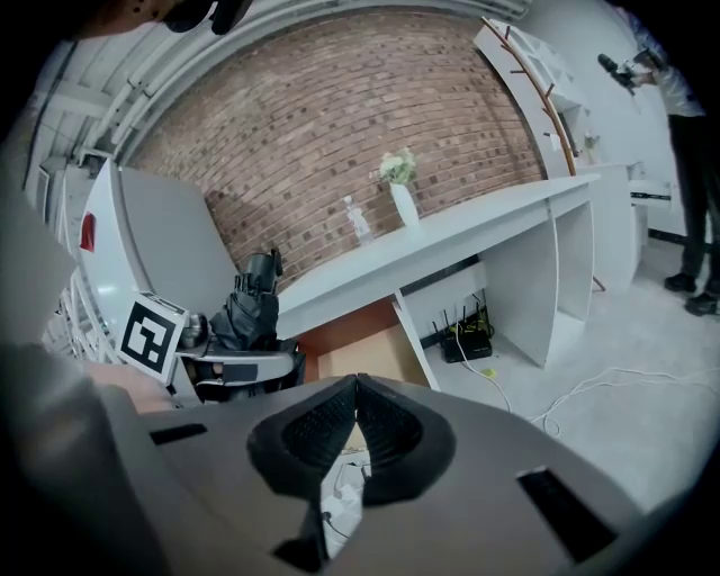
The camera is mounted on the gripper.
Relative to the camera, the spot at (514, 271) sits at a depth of 534 millimeters.
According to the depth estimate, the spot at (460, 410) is 59 millimeters from the camera.
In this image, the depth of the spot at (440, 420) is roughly 54 millimeters.
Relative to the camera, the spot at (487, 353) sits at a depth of 702 millimeters.
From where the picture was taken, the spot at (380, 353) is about 424 millimeters away.
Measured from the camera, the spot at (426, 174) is 735 millimeters away.
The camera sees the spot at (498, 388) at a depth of 533 millimeters.
